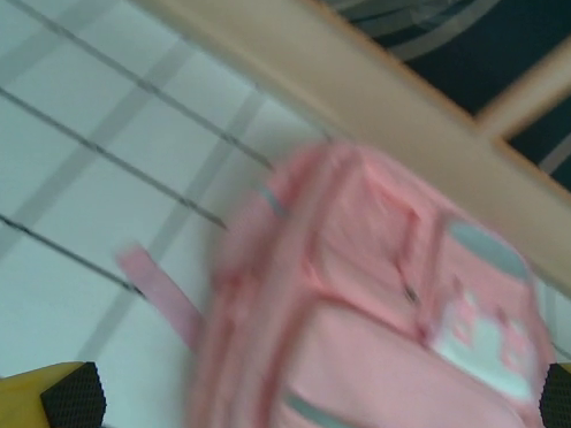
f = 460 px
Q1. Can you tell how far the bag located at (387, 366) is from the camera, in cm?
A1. around 34.0 centimetres

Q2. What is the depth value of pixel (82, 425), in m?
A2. around 0.090 metres

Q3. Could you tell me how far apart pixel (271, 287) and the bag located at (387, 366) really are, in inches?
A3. around 4.2 inches

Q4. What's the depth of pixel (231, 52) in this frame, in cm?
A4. around 57.0 centimetres

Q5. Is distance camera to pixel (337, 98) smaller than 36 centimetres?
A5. no

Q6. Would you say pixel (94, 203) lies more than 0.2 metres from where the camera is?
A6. yes

